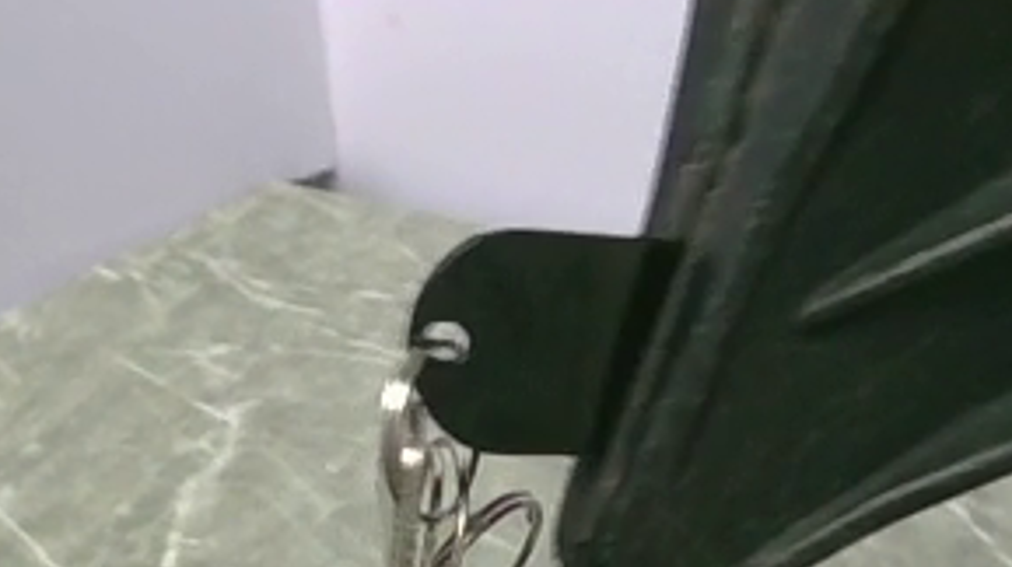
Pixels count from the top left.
1. I'd like to know the width of the black key located at [520, 341]. I need it in cm. A rough figure will do. Say it as you would aloud.
two centimetres
2. distance camera the black key located at [520, 341]
I need it in cm. A rough figure will do. Say it as you would aloud.
fourteen centimetres
